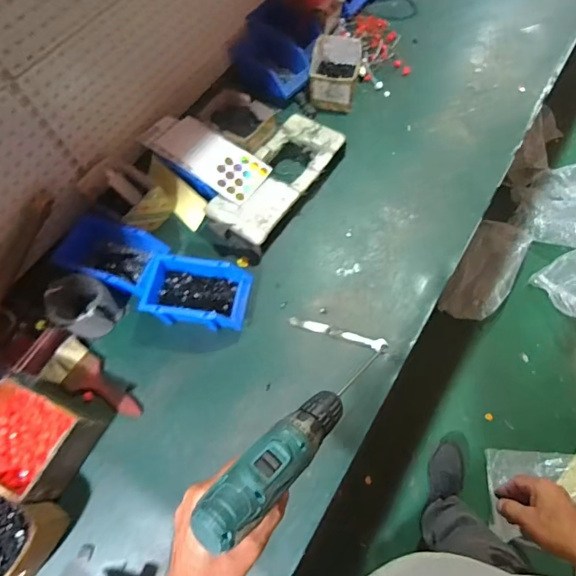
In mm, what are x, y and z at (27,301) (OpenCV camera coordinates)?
(-478, 25, 855)

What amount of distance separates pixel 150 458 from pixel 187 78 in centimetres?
83.0

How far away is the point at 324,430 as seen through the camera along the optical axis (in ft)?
1.407

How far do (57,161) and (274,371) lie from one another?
57.2 cm

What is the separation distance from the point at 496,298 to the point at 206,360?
3.703ft

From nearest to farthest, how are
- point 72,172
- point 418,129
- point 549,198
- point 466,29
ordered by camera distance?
1. point 72,172
2. point 418,129
3. point 466,29
4. point 549,198

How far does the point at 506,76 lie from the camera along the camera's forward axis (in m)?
1.079

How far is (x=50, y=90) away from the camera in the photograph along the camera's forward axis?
2.551 ft

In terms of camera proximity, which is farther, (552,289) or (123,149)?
(552,289)

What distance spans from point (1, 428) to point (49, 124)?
522 mm

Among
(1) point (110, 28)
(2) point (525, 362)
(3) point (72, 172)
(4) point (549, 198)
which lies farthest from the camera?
(4) point (549, 198)

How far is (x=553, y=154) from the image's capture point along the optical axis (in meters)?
1.837

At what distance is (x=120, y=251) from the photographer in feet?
3.076

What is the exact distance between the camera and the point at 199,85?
42.58 inches

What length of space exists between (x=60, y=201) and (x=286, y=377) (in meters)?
0.567

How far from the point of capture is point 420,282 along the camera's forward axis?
85.9cm

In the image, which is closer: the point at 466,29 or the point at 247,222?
the point at 247,222

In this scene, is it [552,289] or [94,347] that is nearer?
[94,347]

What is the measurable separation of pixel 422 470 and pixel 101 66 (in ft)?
4.465

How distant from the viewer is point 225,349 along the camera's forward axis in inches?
33.13

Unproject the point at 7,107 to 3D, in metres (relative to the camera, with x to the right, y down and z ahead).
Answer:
(-0.442, -0.288, 0.731)

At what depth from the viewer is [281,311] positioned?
85.9 cm

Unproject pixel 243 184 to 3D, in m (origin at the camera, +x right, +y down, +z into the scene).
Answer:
(-0.087, -0.216, 0.905)
